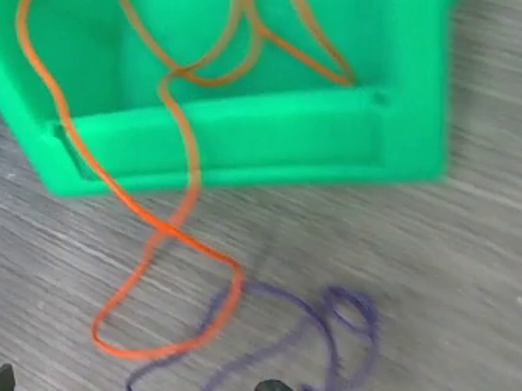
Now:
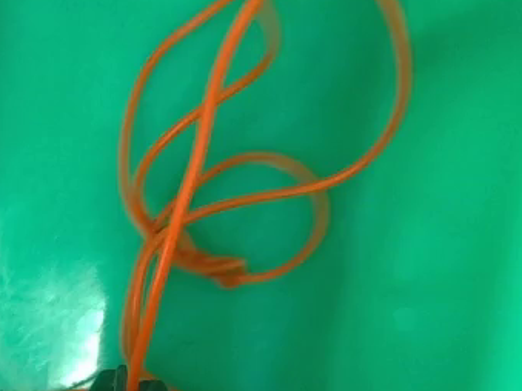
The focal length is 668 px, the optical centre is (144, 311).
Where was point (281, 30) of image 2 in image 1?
out of view
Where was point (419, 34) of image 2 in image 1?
out of view
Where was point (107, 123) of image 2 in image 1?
out of view
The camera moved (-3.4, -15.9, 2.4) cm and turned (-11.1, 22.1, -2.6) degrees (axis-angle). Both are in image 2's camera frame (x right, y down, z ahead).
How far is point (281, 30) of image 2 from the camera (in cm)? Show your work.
In image 1: out of view, so can't triangulate
Depth by eye ~ 14.7 cm
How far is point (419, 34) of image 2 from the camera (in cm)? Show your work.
In image 1: out of view, so can't triangulate
Depth by eye ~ 13.7 cm
